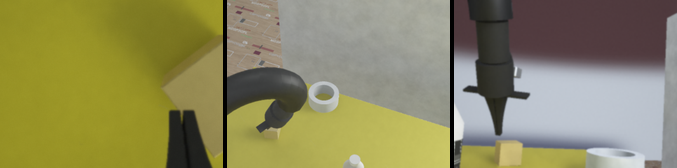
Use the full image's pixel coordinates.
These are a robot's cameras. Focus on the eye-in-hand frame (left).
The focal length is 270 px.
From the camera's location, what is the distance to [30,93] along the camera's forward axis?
0.690 feet

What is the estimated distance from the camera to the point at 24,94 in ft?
0.694

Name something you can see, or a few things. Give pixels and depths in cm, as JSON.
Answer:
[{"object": "block", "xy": [222, 93], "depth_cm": 13.4}]

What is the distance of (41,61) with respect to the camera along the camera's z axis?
0.670ft

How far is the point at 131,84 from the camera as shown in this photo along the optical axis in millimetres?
192

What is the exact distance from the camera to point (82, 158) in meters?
0.209

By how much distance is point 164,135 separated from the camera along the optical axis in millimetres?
193
